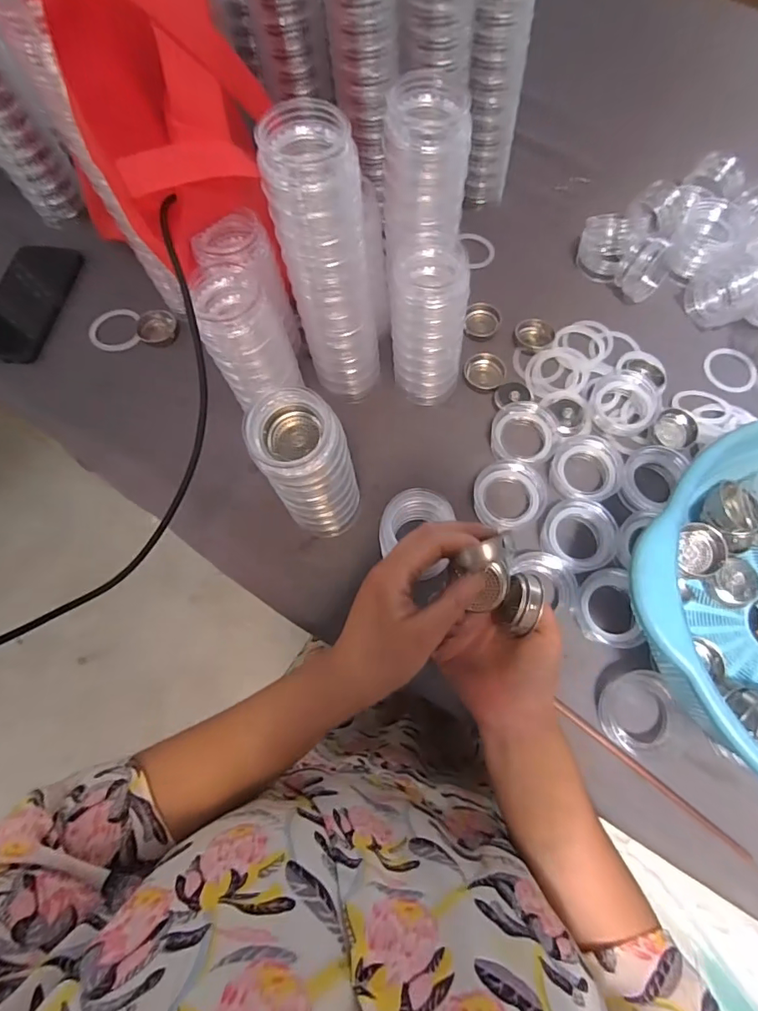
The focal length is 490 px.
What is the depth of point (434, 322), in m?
0.45
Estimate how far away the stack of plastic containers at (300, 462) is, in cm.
41.5
